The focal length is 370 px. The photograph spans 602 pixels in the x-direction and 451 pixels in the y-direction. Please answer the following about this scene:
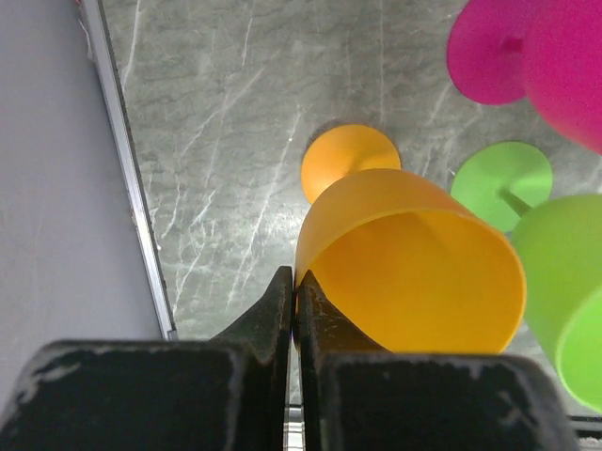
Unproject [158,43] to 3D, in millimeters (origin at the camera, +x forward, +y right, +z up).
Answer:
(256, -99, 129)

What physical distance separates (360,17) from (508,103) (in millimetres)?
119

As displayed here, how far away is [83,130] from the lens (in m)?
0.28

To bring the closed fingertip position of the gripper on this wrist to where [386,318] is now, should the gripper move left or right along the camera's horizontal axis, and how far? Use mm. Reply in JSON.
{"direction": "right", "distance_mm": 40}

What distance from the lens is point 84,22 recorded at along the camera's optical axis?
0.27 metres

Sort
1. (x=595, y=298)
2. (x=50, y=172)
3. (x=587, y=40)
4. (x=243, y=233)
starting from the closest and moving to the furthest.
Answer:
(x=587, y=40) → (x=595, y=298) → (x=50, y=172) → (x=243, y=233)

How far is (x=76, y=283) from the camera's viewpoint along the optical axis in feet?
0.91

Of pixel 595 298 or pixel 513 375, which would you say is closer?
pixel 513 375

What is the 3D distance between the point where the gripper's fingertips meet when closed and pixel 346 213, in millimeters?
34

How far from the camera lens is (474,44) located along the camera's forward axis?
0.784ft

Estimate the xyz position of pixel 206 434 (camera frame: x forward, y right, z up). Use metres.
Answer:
(0.036, -0.009, -0.020)

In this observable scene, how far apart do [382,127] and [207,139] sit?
13.2 centimetres

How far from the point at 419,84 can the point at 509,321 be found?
18.2cm

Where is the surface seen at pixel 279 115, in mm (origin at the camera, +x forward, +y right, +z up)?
(271, -15, 83)

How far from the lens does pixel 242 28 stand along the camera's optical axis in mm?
247

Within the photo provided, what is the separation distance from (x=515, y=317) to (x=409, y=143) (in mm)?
172

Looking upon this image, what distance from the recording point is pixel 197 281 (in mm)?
344

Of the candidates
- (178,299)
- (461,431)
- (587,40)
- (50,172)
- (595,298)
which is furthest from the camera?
(178,299)

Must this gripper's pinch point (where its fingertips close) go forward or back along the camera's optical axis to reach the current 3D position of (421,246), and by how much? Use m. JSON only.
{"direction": "forward", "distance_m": 0.034}

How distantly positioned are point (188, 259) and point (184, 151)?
0.10 meters

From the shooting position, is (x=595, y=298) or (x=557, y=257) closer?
(x=595, y=298)

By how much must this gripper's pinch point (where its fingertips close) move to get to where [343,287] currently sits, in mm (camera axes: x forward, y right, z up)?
(39, 21, -12)

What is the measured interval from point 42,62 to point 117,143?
7.4 centimetres

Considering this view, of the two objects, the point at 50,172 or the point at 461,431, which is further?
the point at 50,172

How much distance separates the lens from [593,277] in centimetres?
13.4

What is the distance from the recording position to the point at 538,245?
0.17 meters

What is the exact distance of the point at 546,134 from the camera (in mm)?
263
